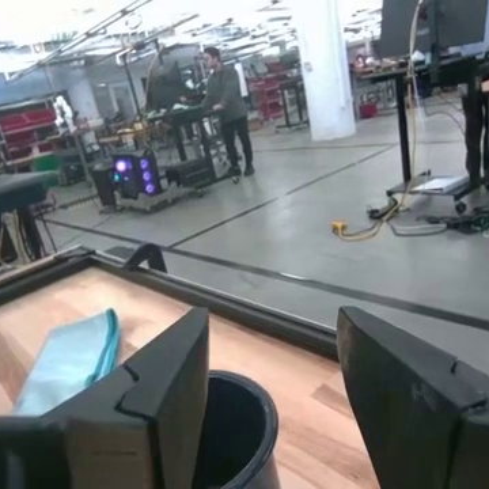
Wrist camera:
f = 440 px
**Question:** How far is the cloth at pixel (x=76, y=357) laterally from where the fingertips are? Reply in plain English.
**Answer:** Seen from the wrist camera, the cloth at pixel (x=76, y=357) is offset from the fingertips by 0.177 m left.

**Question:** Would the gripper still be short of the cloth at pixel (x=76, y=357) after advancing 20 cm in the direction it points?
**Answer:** yes

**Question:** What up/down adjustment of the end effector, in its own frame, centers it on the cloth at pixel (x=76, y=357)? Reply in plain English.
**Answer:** The up/down offset of the cloth at pixel (x=76, y=357) from the tool axis, in the gripper's frame, is 0.222 m down.

